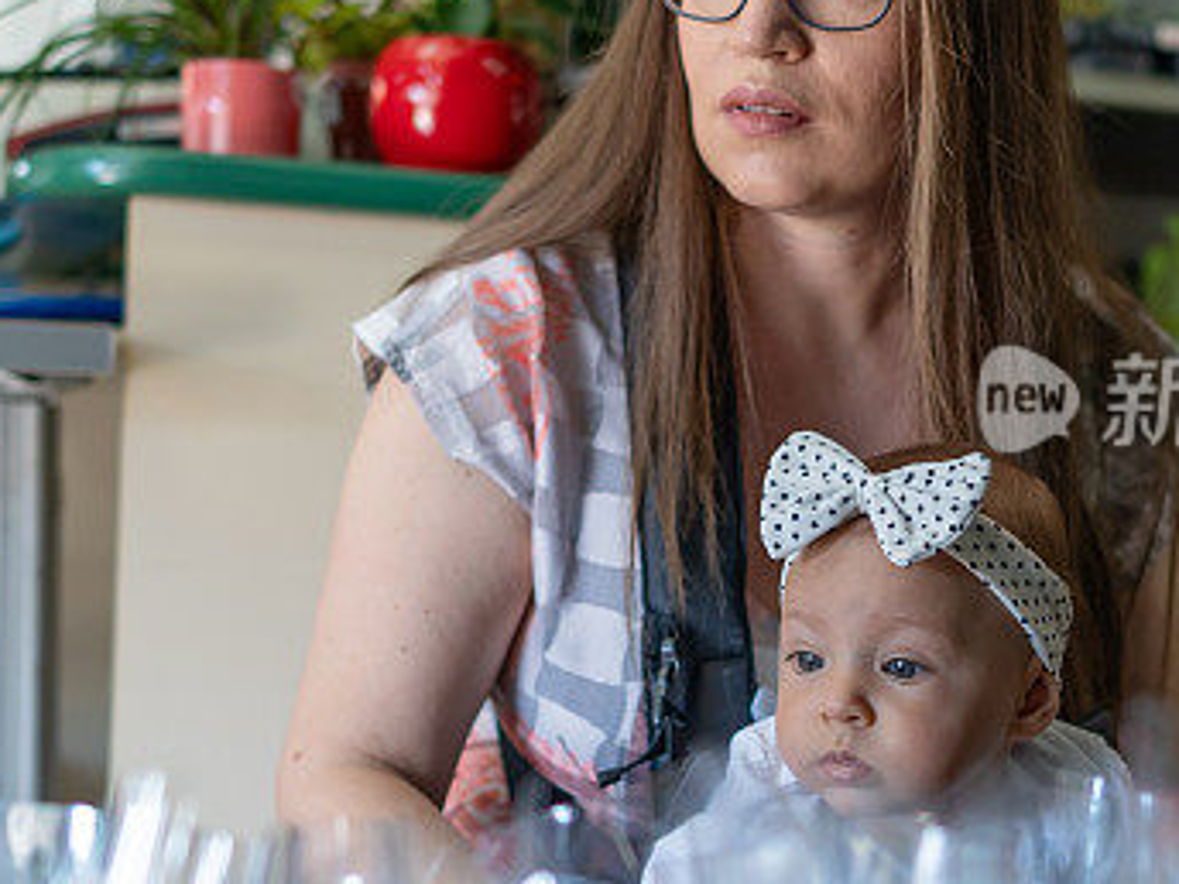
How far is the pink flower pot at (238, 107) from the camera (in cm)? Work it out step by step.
Edges: (178, 106), (299, 106)
Real size ≈ 9.5 cm
Size in the image = 299 − 178 = 121 px
Focal length ≈ 2260 px
Distance = focal length × real size / size in the image = 2260 × 9.5 / 121 = 177.4 cm
